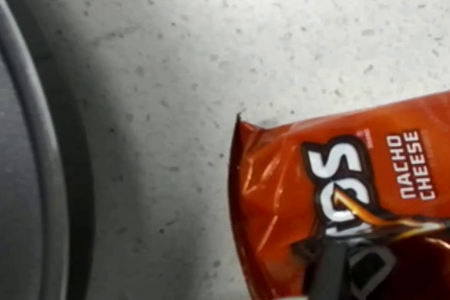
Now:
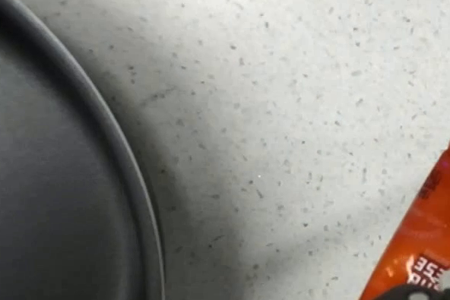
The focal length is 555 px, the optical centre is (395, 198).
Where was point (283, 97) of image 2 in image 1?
[273, 53]
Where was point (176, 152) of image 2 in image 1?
[131, 108]
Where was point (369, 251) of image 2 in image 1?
hidden
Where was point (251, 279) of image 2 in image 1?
[209, 278]
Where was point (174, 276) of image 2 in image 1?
[113, 264]
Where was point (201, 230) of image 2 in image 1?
[152, 210]
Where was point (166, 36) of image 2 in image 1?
out of view
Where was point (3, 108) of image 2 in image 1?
out of view
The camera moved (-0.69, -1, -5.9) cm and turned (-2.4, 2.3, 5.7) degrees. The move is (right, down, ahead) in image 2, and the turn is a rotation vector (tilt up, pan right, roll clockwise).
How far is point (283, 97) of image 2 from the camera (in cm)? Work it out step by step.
Same point in image 1: (273, 53)
Lens distortion: small
Without the rotation = (273, 53) rotated by (2.4, -2.3, -5.7) degrees = (233, 41)
Disparity in y = 41 - 97 = -56 px
Pixels from centre = 41 - 198 = -157 px
Depth = (focal length * move down - pixels from centre * move ahead) / disparity = (555 * (-1) - (-157) * (-5.9)) / (-56) = (-555 - 926.3) / (-56) = -1481.3 / (-56) = 26.5 cm
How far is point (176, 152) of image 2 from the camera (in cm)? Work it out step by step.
Same point in image 1: (131, 108)
Lens distortion: small
Without the rotation = (131, 108) rotated by (2.4, -2.3, -5.7) degrees = (92, 111)
Disparity in x = 92 - 176 = -84 px
Pixels from centre = 92 - 395 = -303 px
Depth = (focal length * move right - pixels from centre * move ahead) / disparity = (555 * (-0.69) - (-303) * (-5.9)) / (-84) = (-382.95 - 1787.7) / (-84) = -2170.65 / (-84) = 25.8 cm
